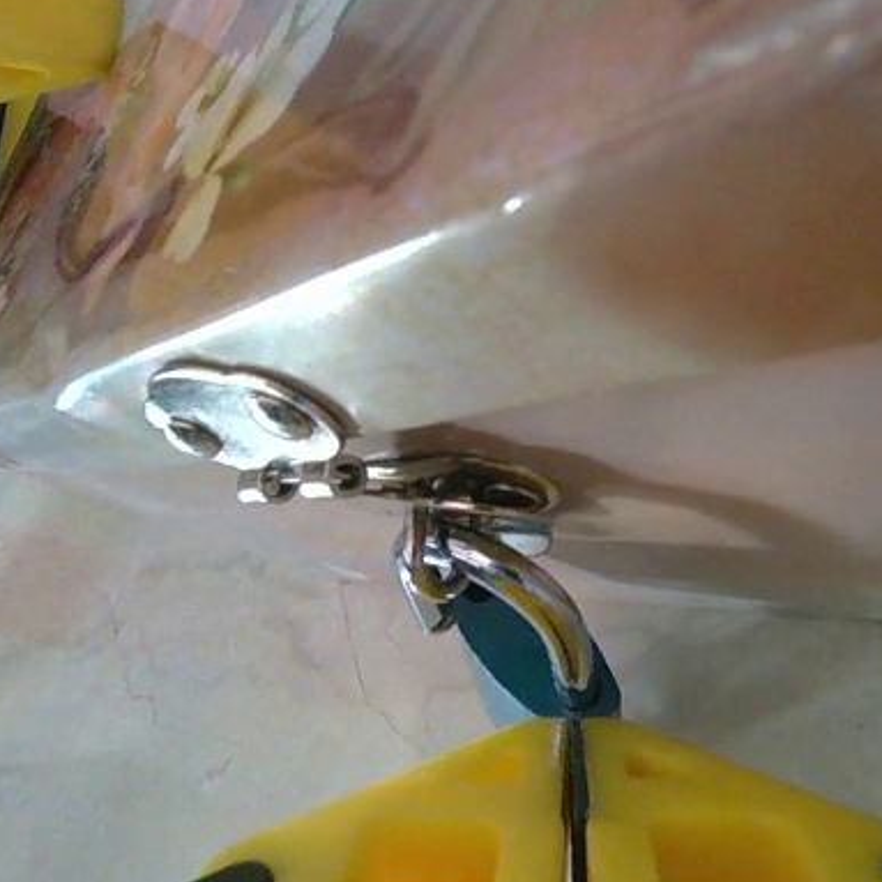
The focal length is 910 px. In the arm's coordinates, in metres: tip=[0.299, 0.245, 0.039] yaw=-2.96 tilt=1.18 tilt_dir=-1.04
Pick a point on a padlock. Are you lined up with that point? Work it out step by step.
Padlock: at (523, 664)
Spot straight below the gripper: (732, 810)
Offset right in the image ~ -0.003 m
Offset up in the image ~ 0.011 m
Image right, in the arm's axes = (cos(yaw), sin(yaw)) = (cos(-2.96), sin(-2.96)) = (-0.984, -0.181)
Image up, in the arm's axes = (-sin(yaw), cos(yaw)) = (0.181, -0.984)
Move = offset right * image right + offset up * image up = -0.003 * (-0.984, -0.181) + 0.011 * (0.181, -0.984) = (0.005, -0.010) m
New position = tip + move = (0.299, 0.245) + (0.005, -0.010) = (0.304, 0.235) m
Distance to move = sqrt(0.005**2 + (-0.010)**2) = 0.011 m
Lined up (within 0.02 m)? 0.011 < 0.02, so yes
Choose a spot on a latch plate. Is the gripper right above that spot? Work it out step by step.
Latch plate: at (247, 417)
Spot straight below the gripper: (732, 810)
Offset right in the image ~ 0.011 m, ignoring height (the point only appears left of the landing spot because of the viewpoint)
Offset up in the image ~ 0.013 m
Image right, in the arm's axes = (cos(yaw), sin(yaw)) = (cos(-2.96), sin(-2.96)) = (-0.984, -0.181)
Image up, in the arm's axes = (-sin(yaw), cos(yaw)) = (0.181, -0.984)
Move = offset right * image right + offset up * image up = 0.011 * (-0.984, -0.181) + 0.013 * (0.181, -0.984) = (-0.008, -0.015) m
New position = tip + move = (0.299, 0.245) + (-0.008, -0.015) = (0.291, 0.230) m
Distance to move = sqrt((-0.008)**2 + (-0.015)**2) = 0.017 m
Lined up (within 0.02 m)? 0.017 < 0.02, so yes
